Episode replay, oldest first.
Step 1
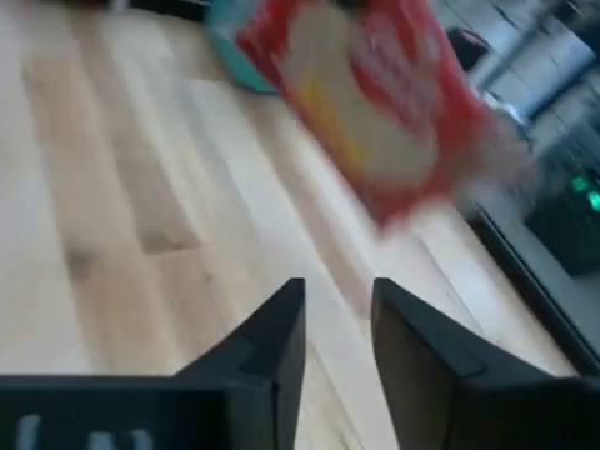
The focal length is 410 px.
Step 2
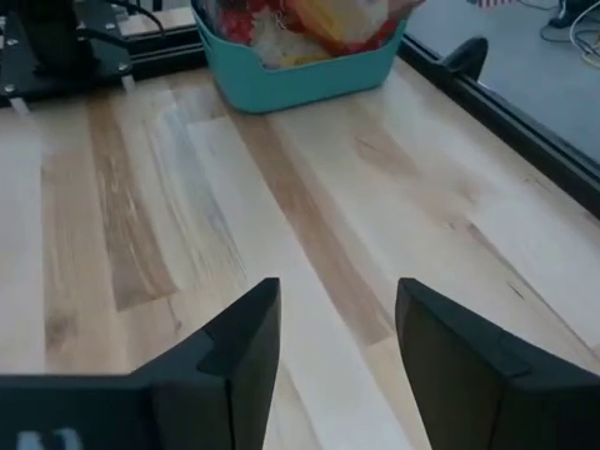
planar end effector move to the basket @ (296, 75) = 0.7 inches left, 2.2 inches up
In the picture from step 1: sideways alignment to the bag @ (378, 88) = 1.3 inches right
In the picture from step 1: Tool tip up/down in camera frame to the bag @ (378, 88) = up
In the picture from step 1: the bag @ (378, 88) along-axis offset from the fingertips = 6.1 inches
